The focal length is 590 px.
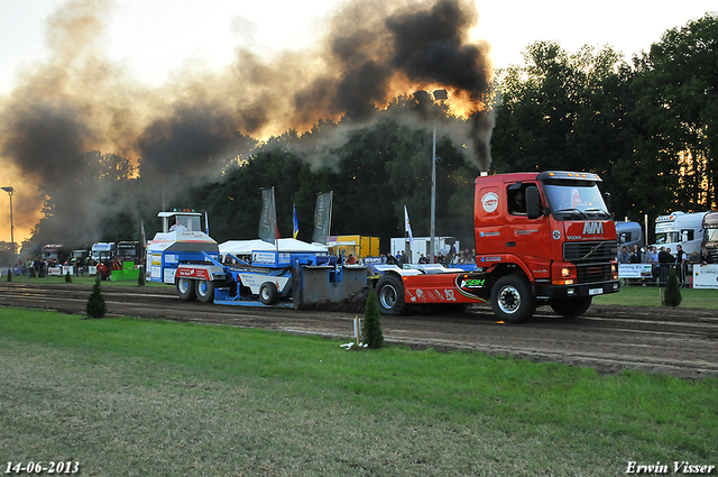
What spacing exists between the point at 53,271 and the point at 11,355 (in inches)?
2181

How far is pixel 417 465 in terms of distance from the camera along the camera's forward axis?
4629mm

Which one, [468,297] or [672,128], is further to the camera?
[672,128]

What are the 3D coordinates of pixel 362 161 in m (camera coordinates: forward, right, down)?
(49.97, 0.33, -6.52)

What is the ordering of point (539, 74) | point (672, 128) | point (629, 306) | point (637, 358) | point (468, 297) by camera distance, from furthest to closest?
point (539, 74) → point (672, 128) → point (629, 306) → point (468, 297) → point (637, 358)

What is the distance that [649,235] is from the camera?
47469 millimetres

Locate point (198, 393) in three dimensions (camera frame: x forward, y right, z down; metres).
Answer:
(7.04, -1.91, 1.84)

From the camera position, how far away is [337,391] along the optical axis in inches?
276

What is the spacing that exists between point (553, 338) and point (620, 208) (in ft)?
131

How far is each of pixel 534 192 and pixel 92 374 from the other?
8.94 m

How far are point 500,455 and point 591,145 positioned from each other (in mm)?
46913

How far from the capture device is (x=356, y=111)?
24281 millimetres

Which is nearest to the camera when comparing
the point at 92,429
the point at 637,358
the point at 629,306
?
the point at 92,429

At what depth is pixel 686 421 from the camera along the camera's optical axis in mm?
5516

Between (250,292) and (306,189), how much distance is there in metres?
35.1

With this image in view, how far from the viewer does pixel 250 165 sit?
3139 cm

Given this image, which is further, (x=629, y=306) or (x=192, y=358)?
(x=629, y=306)

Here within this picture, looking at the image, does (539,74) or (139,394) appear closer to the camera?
(139,394)

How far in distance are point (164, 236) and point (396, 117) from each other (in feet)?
38.1

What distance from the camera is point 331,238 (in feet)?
162

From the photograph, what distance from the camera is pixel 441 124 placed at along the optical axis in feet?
86.1

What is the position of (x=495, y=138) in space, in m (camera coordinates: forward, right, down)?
(33.22, 7.63, -5.59)

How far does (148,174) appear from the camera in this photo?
91.6ft
